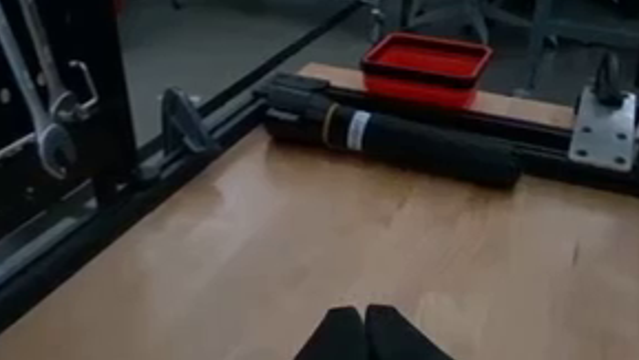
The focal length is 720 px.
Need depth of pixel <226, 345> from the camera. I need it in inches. 16.1 in
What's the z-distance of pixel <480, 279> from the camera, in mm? 481 mm
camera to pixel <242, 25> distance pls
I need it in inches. 120.5 in
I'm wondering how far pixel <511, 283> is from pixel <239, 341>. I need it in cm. 19.0 cm
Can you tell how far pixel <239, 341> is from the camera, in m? 0.411 m
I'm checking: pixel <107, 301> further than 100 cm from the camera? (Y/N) N
